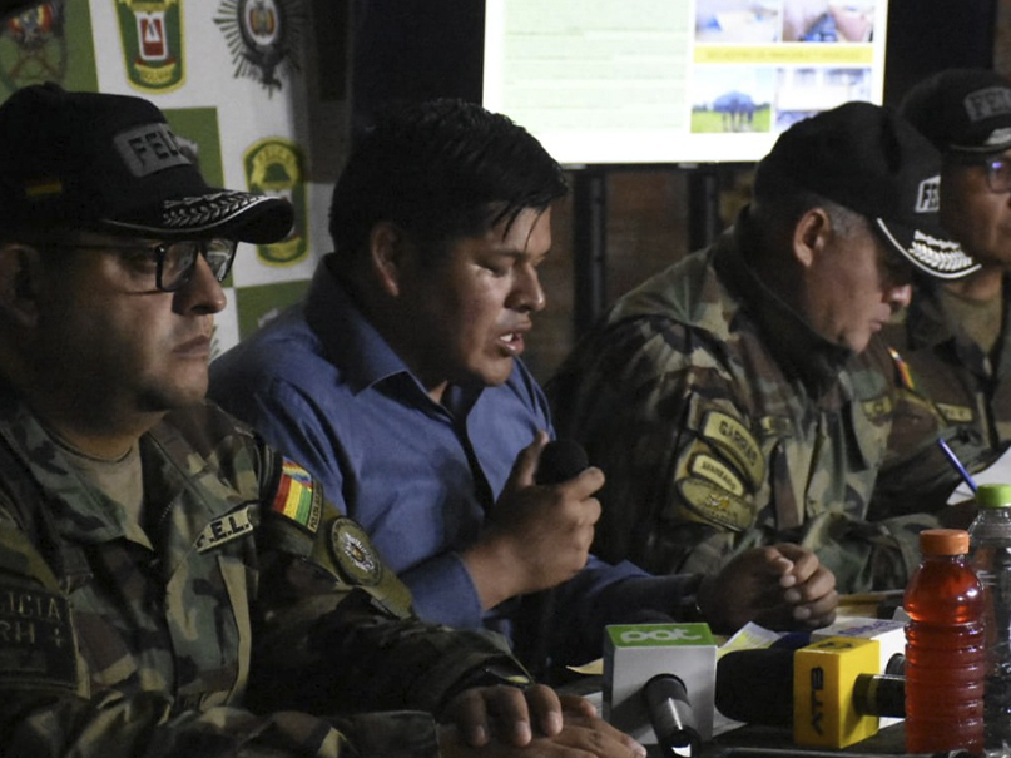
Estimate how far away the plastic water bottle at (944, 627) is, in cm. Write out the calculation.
Edge pixels: (945, 528), (944, 752)
Actual span parallel to the image plane ≈ 16.7 cm
Span in pixels = sqrt((945 - 944)^2 + (752 - 528)^2) = 224 px
Focal length ≈ 4780 px
Distance from the camera = focal length * actual span / span in pixels = 4780 * 16.7 / 224 = 356.4 cm
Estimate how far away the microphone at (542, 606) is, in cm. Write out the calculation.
Edge pixels: (564, 439), (537, 676)
Actual span parallel to the image plane ≈ 21.0 cm
Span in pixels = sqrt((564 - 537)^2 + (676 - 439)^2) = 239 px
Distance from the camera = focal length * actual span / span in pixels = 4780 * 21.0 / 239 = 420.0 cm
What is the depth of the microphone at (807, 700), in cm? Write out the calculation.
Edge pixels: (716, 691), (901, 691)
Actual span parallel to the image plane ≈ 14.1 cm
Span in pixels = 901 - 716 = 185 px
Distance from the camera = focal length * actual span / span in pixels = 4780 * 14.1 / 185 = 364.3 cm
